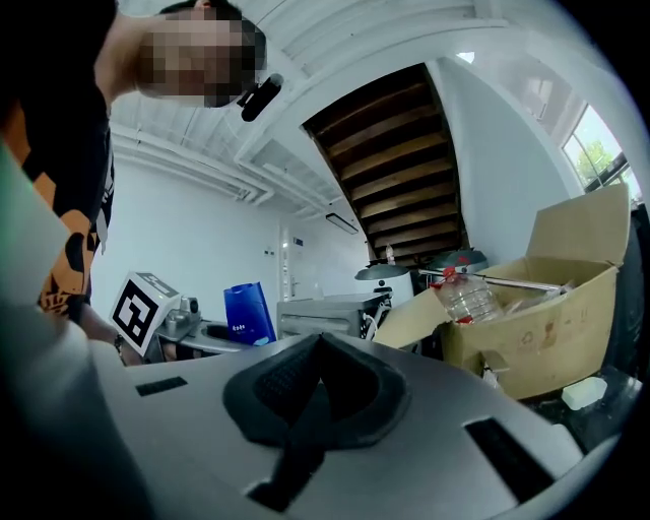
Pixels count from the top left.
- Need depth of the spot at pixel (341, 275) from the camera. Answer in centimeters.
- 384.0 cm
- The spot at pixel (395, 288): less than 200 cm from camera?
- yes
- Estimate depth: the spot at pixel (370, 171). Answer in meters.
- 1.535 m
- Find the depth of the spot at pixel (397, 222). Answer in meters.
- 1.891 m
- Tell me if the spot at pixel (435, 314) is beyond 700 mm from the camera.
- no
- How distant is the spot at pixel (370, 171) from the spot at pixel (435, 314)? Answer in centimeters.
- 162.3 cm
